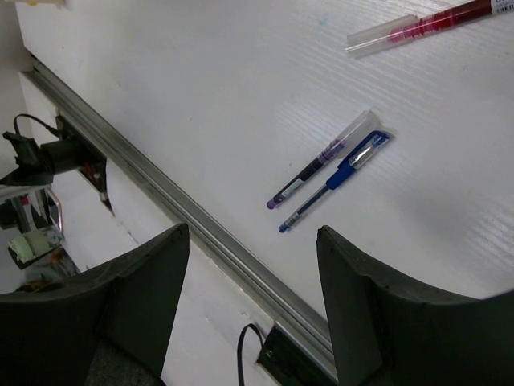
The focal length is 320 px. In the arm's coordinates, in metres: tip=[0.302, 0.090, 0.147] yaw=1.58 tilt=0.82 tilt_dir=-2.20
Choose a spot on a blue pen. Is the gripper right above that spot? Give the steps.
Blue pen: pixel (368, 148)
Spot straight below the gripper: (369, 162)
Gap right in the picture ≈ -0.001 m
Gap up in the picture ≈ 0.012 m
Picture right, in the arm's axes = (cos(yaw), sin(yaw)) = (cos(1.58), sin(1.58)) = (-0.009, 1.000)
Picture up, in the arm's axes = (-sin(yaw), cos(yaw)) = (-1.000, -0.009)
Move = gap right × picture right + gap up × picture up = -0.001 × (-0.009, 1.000) + 0.012 × (-1.000, -0.009) = (-0.012, -0.001) m
Goal = tip + move = (0.302, 0.090) + (-0.012, -0.001) = (0.290, 0.089) m
Length of the move = √((-0.012)² + (-0.001)²) = 0.012 m
Lined up (within 0.02 m)? 0.012 < 0.02, so yes
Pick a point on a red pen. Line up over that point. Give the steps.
Red pen: pixel (397, 32)
Spot straight below the gripper: (369, 162)
Gap right in the picture ≈ 0.009 m
Gap up in the picture ≈ 0.089 m
Picture right, in the arm's axes = (cos(yaw), sin(yaw)) = (cos(1.58), sin(1.58)) = (-0.009, 1.000)
Picture up, in the arm's axes = (-sin(yaw), cos(yaw)) = (-1.000, -0.009)
Move = gap right × picture right + gap up × picture up = 0.009 × (-0.009, 1.000) + 0.089 × (-1.000, -0.009) = (-0.089, 0.008) m
Goal = tip + move = (0.302, 0.090) + (-0.089, 0.008) = (0.213, 0.098) m
Length of the move = √((-0.089)² + 0.008²) = 0.089 m
Lined up before moving (within 0.02 m)? 0.089 ≥ 0.02, so no
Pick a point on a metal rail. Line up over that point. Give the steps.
Metal rail: pixel (300, 322)
Spot straight below the gripper: (369, 162)
Gap right in the picture ≈ -0.058 m
Gap up in the picture ≈ -0.213 m
Picture right, in the arm's axes = (cos(yaw), sin(yaw)) = (cos(1.58), sin(1.58)) = (-0.009, 1.000)
Picture up, in the arm's axes = (-sin(yaw), cos(yaw)) = (-1.000, -0.009)
Move = gap right × picture right + gap up × picture up = -0.058 × (-0.009, 1.000) + (-0.213) × (-1.000, -0.009) = (0.214, -0.056) m
Goal = tip + move = (0.302, 0.090) + (0.214, -0.056) = (0.516, 0.034) m
Length of the move = √(0.214² + (-0.056)²) = 0.221 m
Lined up before moving (within 0.02 m)? 0.221 ≥ 0.02, so no
